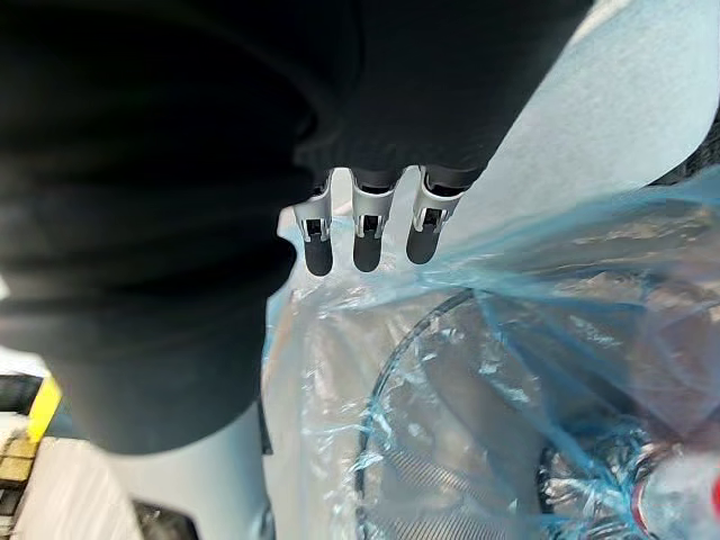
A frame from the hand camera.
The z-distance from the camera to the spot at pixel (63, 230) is 0.05 m.
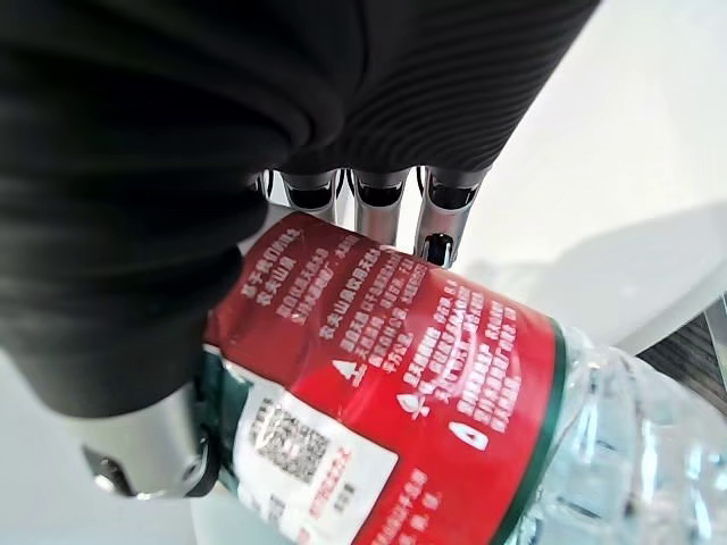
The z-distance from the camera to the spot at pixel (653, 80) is 0.18 m.
